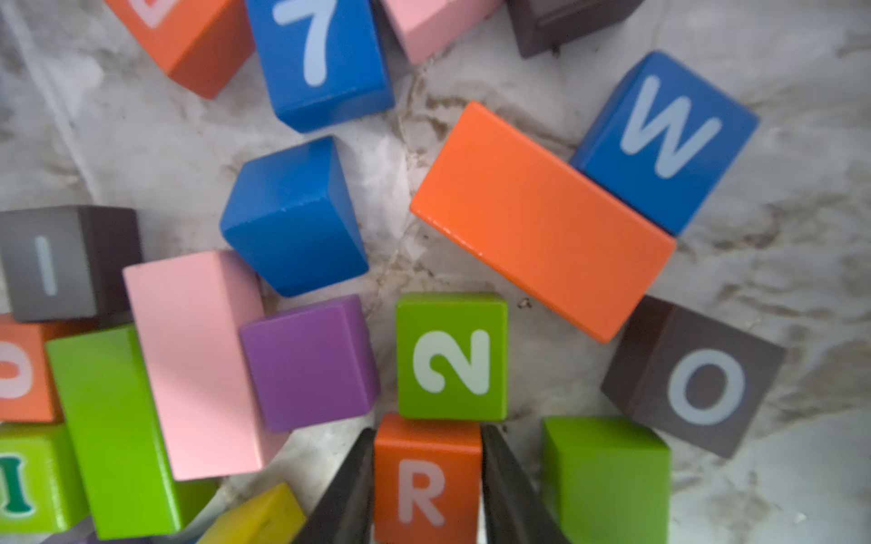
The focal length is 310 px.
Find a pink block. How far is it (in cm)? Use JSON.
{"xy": [195, 295], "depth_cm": 8.3}
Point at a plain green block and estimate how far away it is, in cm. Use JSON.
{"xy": [606, 459], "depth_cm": 8.0}
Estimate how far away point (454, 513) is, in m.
0.08
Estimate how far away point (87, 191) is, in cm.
9.8
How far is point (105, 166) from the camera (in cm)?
9.7
